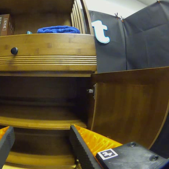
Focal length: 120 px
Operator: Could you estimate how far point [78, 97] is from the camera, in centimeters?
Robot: 66.7
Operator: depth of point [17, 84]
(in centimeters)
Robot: 68.1
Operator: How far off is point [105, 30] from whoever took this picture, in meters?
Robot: 1.057
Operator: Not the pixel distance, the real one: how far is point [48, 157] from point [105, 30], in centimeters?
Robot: 126.2
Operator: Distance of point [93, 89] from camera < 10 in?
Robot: No
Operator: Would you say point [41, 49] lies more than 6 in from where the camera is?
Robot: Yes
